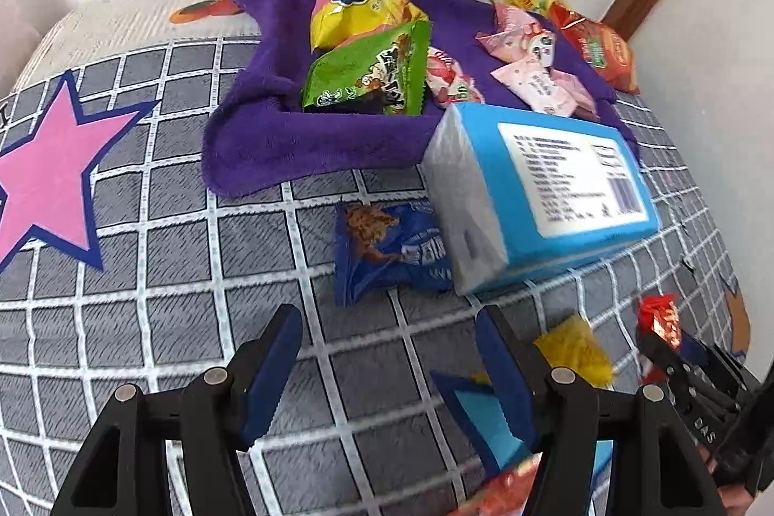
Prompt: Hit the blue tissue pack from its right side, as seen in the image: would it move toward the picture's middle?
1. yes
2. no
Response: 1. yes

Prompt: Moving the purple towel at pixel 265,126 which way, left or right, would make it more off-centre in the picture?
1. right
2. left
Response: 2. left

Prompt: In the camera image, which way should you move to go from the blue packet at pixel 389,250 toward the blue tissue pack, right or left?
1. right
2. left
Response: 1. right

